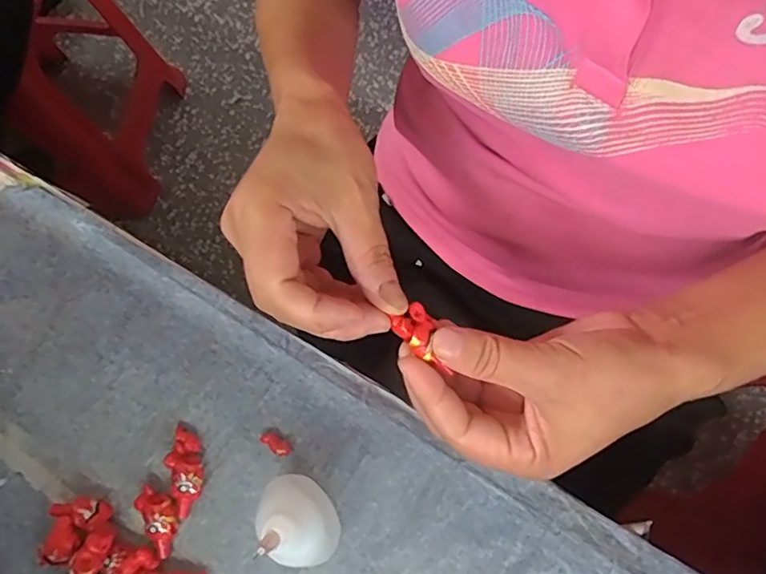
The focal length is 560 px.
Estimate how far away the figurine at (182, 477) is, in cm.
31.1
